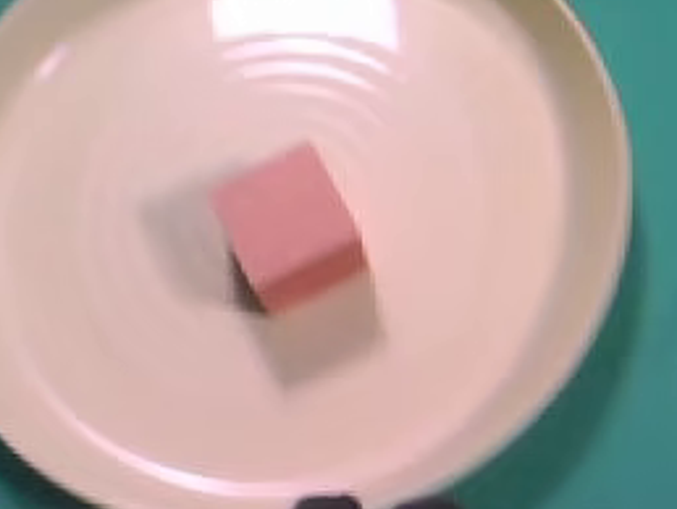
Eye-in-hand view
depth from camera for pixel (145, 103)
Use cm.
The camera is 39.3 centimetres from pixel (145, 103).
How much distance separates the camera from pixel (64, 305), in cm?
I'd estimate 37.4 centimetres.
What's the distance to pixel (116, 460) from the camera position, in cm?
It's roughly 35.7 centimetres from the lens.
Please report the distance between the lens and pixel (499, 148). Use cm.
It's about 37.5 centimetres away.
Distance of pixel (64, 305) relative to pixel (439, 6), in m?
roughly 0.142 metres
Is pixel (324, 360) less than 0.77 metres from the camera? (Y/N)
Y
